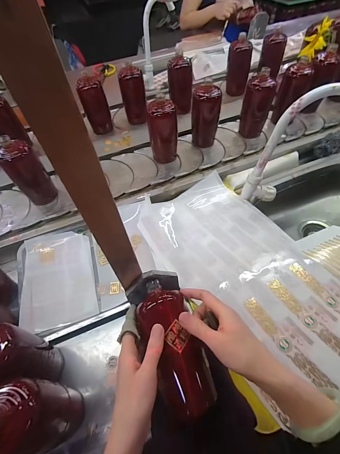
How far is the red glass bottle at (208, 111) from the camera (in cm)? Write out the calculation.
Edges: (208, 83), (203, 148)
Real size ≈ 19.7 cm
Size in pixels = √((208 − 203)² + (148 − 83)²) = 65 px
Focal length ≈ 230 px
Depth = focal length × real size ÷ size in pixels = 230 × 19.7 ÷ 65 = 69.7 cm
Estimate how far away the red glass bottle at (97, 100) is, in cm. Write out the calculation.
Edges: (85, 73), (103, 135)
Real size ≈ 21.7 cm
Size in pixels = √((103 − 85)² + (135 − 73)²) = 65 px
Depth = focal length × real size ÷ size in pixels = 230 × 21.7 ÷ 65 = 76.8 cm
